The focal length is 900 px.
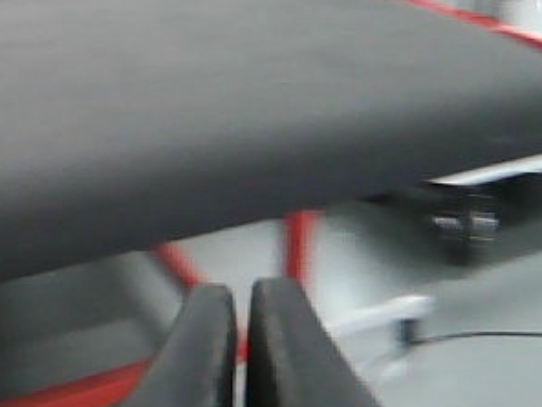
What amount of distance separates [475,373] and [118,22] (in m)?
1.080

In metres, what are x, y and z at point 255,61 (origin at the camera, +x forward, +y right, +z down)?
(0.903, -0.015, -0.143)

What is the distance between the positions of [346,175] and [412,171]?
7.2cm

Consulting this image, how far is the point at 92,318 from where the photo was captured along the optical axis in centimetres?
181.8

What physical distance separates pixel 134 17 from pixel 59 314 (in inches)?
35.69

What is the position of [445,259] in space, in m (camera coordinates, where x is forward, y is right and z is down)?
(2.191, 0.416, 0.131)

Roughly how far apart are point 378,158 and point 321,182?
0.195 feet

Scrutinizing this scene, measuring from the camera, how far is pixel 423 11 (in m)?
1.112

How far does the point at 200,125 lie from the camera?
73.1cm

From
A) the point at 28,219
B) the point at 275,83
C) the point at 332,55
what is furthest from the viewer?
the point at 332,55

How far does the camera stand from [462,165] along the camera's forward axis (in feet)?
2.632

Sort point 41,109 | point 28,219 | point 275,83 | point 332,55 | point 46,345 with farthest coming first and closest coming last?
1. point 46,345
2. point 332,55
3. point 275,83
4. point 41,109
5. point 28,219

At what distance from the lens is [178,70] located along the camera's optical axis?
863 millimetres

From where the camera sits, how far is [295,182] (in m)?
0.718

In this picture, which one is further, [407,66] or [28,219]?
[407,66]

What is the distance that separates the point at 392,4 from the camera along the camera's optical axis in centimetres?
115.3

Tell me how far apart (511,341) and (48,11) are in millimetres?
1207

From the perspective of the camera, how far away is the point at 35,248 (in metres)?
0.619

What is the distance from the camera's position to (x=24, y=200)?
2.039ft

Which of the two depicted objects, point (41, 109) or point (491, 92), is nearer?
point (41, 109)

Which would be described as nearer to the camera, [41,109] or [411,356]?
[41,109]

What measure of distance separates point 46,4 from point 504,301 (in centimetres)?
128.6

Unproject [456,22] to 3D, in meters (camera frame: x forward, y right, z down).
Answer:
(1.064, 0.221, -0.213)
